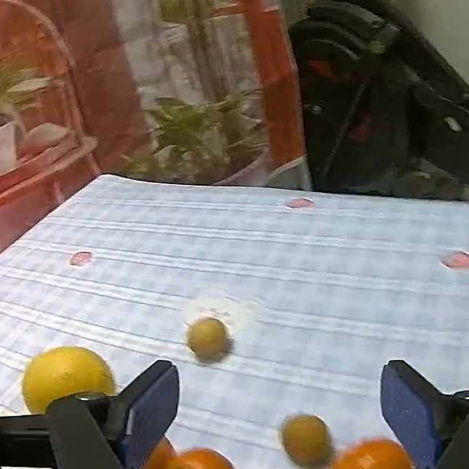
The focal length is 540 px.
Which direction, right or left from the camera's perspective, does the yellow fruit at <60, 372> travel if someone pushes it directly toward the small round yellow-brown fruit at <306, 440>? Right.
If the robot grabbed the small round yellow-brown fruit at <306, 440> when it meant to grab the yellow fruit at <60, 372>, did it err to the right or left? Right.
